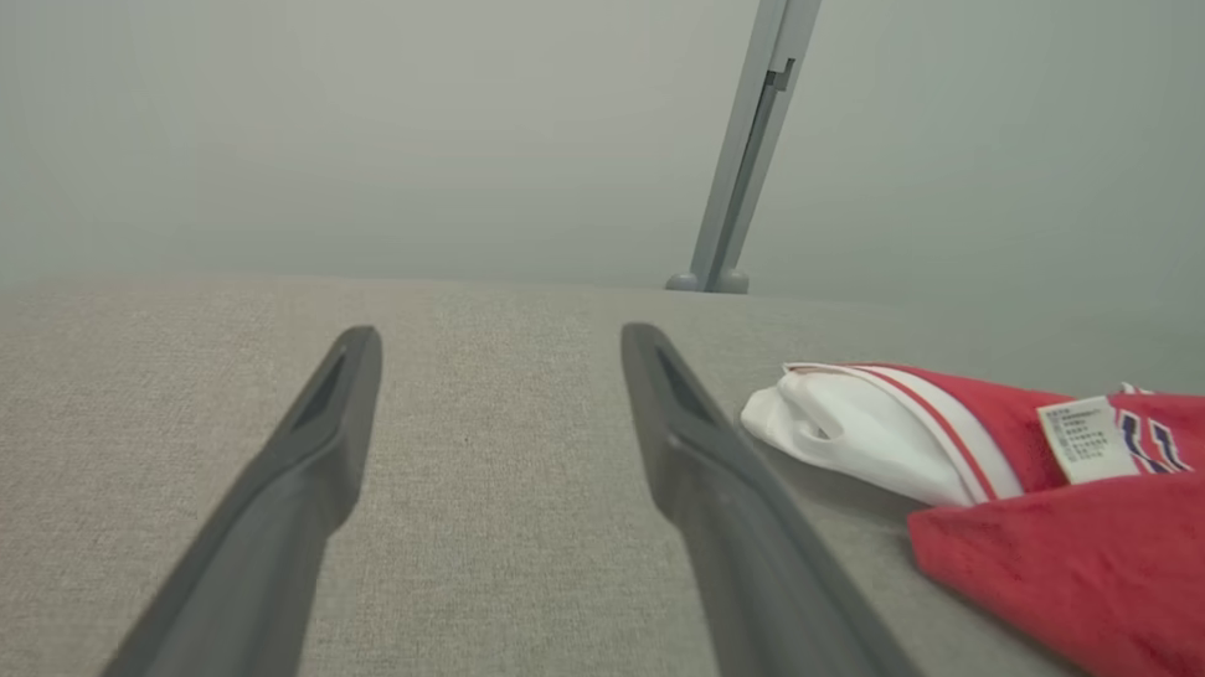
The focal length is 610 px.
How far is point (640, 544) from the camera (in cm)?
24.6
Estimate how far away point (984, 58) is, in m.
0.676
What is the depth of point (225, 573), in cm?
6.3
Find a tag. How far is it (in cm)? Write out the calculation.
Pixel: (1080, 422)
Endpoints: (1072, 402), (1101, 478)
Size in pixels = sqrt((1101 - 1072)^2 + (478 - 402)^2) = 81 px
Actual size ≈ 3.0 cm
Depth = focal length * actual size / size in pixels = 610 * 3.0 / 81 = 22.6 cm
